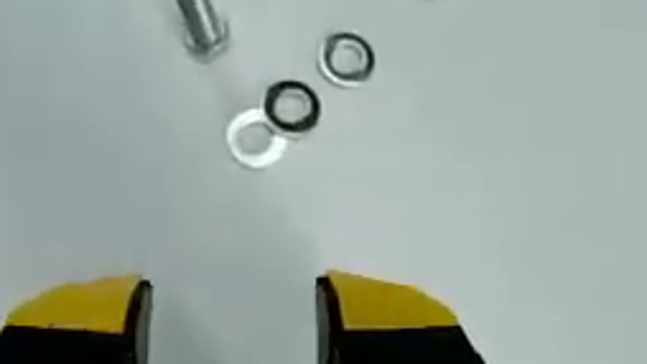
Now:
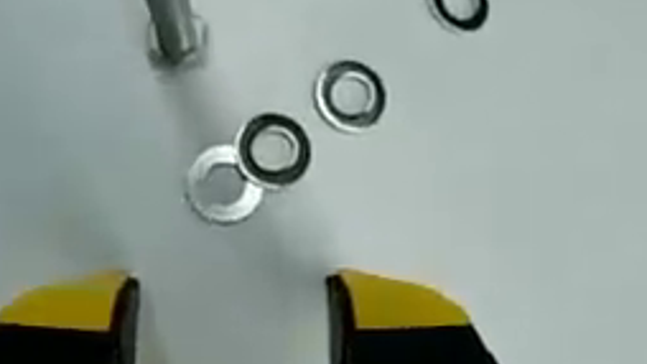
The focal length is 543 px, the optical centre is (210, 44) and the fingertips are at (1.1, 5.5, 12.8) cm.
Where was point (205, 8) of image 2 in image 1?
[221, 8]
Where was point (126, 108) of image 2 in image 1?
[169, 91]
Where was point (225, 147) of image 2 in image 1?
[253, 110]
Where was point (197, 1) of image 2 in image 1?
[217, 2]
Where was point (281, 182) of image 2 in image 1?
[300, 130]
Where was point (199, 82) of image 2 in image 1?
[227, 64]
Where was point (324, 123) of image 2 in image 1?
[328, 83]
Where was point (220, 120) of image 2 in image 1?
[246, 91]
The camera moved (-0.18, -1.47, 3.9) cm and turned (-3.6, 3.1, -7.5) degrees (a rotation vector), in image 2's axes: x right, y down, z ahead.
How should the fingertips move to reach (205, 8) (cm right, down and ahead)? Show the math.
Match in image 1: (221, 8)
Lens distortion: small
Without the rotation = (221, 8) rotated by (3.6, -3.1, 7.5) degrees = (199, -27)
Disparity in y = -27 - 8 = -35 px
Pixels from centre = -27 - 44 = -71 px
Depth = (focal length * move down - pixels from centre * move ahead) / disparity = (543 * (-1.47) - (-71) * 3.9) / (-35) = (-798.21 - (-276.9)) / (-35) = -521.31 / (-35) = 14.9 cm
Right of the camera = (x - centre x) * depth / focal length = (205 - 210) * 14.9 / 543 = -0.1 cm
Down from the camera = (y - centre y) * depth / focal length = (8 - 44) * 14.9 / 543 = -1.0 cm
From the fingertips = (right, down, depth) - fingertips = (-0.1, -1.0, 14.9) - (1.1, 5.5, 12.8) = (-1.2, -6.5, 2.1) cm
Would closing now pinch that exact spot? no
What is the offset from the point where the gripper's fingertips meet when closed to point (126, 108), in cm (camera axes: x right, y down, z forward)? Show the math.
Match in image 1: (169, 91)
Lens distortion: small
Without the rotation = (169, 91) rotated by (3.6, -3.1, 7.5) degrees = (136, 49)
Disparity in y = 49 - 108 = -59 px
Pixels from centre = 49 - 44 = 5 px
Depth = (focal length * move down - pixels from centre * move ahead) / disparity = (543 * (-1.47) - 5 * 3.9) / (-59) = (-798.21 - 19.5) / (-59) = -817.71 / (-59) = 13.9 cm
Right of the camera = (x - centre x) * depth / focal length = (126 - 210) * 13.9 / 543 = -2.2 cm
Down from the camera = (y - centre y) * depth / focal length = (108 - 44) * 13.9 / 543 = 1.6 cm
From the fingertips = (right, down, depth) - fingertips = (-2.2, 1.6, 13.9) - (1.1, 5.5, 12.8) = (-3.3, -3.9, 1.1) cm
Would closing now pinch that exact spot? no
